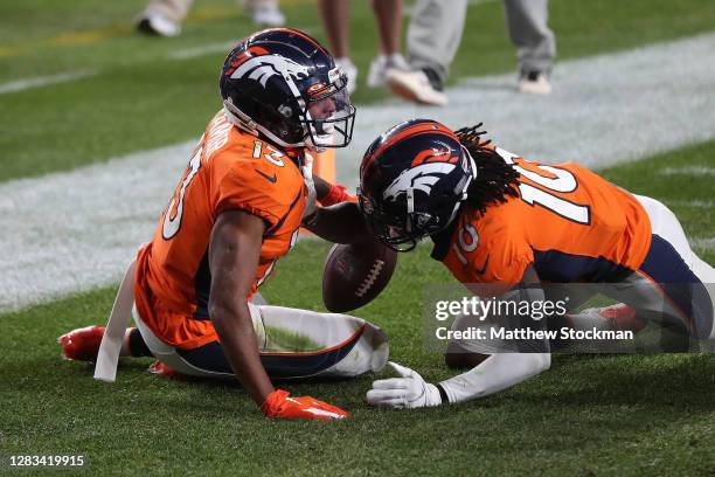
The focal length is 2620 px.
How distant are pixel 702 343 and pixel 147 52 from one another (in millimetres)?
11756

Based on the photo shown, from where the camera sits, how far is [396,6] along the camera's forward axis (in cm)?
1509

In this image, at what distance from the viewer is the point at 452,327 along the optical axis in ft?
24.5

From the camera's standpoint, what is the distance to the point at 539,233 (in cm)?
660

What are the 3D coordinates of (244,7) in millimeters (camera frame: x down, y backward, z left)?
(-1869, -21203, 913)

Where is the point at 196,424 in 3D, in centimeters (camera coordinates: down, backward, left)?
(46, -641, 39)

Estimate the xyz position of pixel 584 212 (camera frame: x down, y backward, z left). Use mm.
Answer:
(-69, -6844, -594)

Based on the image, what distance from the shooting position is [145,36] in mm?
19922

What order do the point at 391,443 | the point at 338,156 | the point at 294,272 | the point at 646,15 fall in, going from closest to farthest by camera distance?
1. the point at 391,443
2. the point at 294,272
3. the point at 338,156
4. the point at 646,15

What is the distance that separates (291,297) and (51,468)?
3101 mm

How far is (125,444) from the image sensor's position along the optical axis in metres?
6.12

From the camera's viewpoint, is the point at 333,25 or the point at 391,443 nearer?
the point at 391,443

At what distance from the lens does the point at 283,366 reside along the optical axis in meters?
7.14

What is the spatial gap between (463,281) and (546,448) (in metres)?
0.94

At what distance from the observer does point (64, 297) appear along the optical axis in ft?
29.8

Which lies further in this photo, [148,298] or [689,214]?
[689,214]

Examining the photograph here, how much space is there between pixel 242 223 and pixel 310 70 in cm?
58

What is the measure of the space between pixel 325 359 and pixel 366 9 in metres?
14.2

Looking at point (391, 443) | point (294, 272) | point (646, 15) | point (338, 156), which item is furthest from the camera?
point (646, 15)

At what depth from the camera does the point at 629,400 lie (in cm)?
652

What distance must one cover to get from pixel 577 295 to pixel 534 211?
2.02 feet

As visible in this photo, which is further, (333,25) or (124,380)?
(333,25)

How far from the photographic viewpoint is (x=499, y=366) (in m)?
6.39
